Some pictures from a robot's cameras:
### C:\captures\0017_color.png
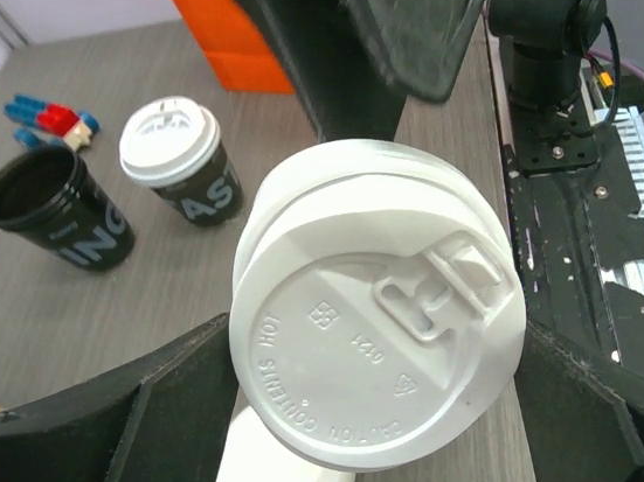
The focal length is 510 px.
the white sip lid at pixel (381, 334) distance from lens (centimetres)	12.3
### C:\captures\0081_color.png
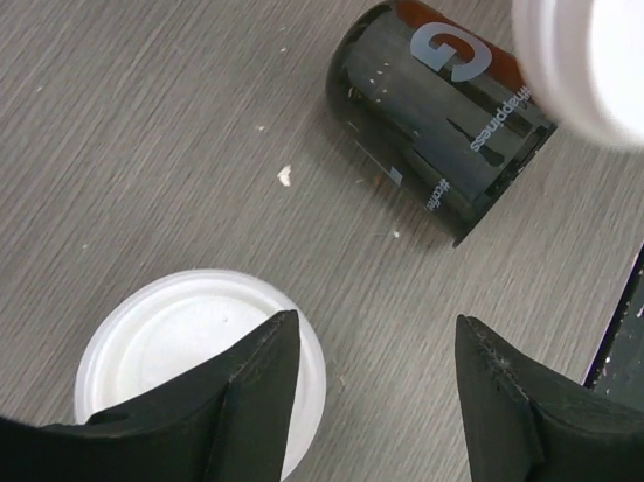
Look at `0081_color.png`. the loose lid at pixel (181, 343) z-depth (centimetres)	19.7
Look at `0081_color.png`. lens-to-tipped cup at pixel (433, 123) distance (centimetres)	19.7
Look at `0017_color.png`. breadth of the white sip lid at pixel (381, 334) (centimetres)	7.3
